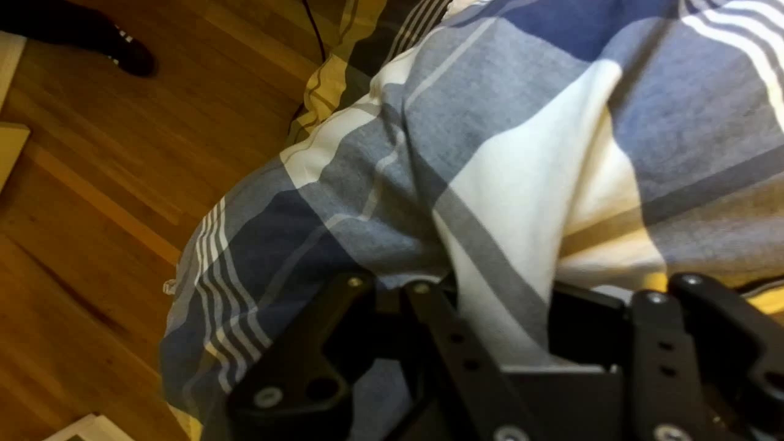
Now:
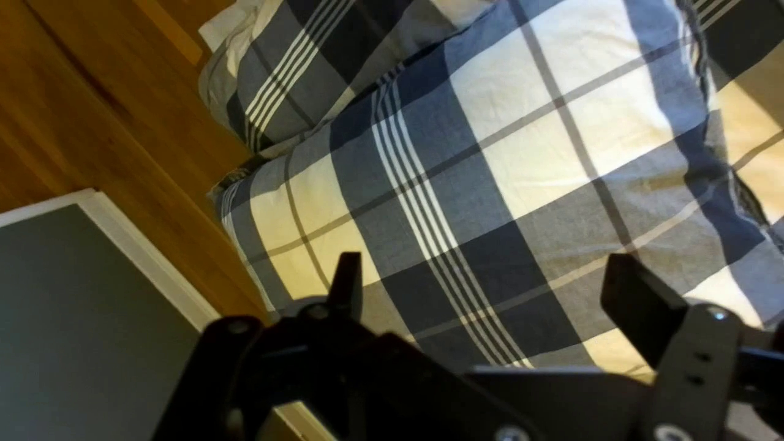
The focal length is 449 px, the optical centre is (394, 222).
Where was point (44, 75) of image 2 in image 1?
[44, 312]
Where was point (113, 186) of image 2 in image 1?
[113, 406]
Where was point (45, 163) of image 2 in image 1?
[43, 399]
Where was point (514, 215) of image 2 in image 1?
hidden
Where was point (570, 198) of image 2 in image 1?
hidden
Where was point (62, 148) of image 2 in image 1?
[61, 379]
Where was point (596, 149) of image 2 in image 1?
hidden
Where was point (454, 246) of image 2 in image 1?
hidden
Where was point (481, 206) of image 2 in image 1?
hidden
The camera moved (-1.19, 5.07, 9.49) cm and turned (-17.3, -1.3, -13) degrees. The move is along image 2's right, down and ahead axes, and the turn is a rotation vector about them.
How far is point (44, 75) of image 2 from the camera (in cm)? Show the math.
In image 1: (44, 312)
Lens distortion: small
Without the rotation = (44, 312) rotated by (17.3, 1.3, 13) degrees = (60, 96)
Parallax in y = 96 - 75 = 21 px
Pixels from centre = 96 - 222 = -126 px
Depth = (focal length * move down - pixels from centre * move ahead) / parallax = (449 * 5.07 - (-126) * 9.49) / 21 = (2276.43 - (-1195.74)) / 21 = 3472.17 / 21 = 165.3 cm
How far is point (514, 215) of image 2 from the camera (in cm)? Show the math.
In image 1: hidden, so can't triangulate
Depth ≈ 43.1 cm
